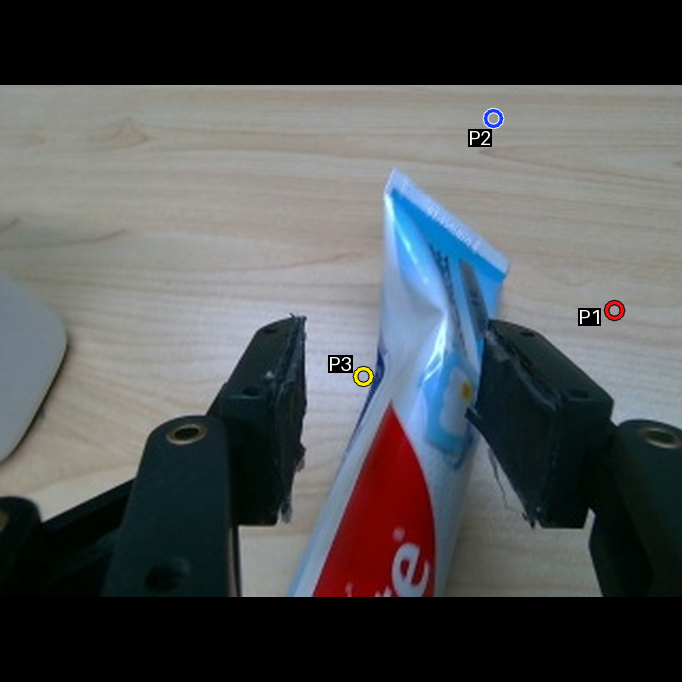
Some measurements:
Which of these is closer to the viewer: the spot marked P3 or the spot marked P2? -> Should be the spot marked P3.
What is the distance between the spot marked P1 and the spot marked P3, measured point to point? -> About 8.8 centimeters apart.
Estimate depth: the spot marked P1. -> Looks like 15.4 centimeters.
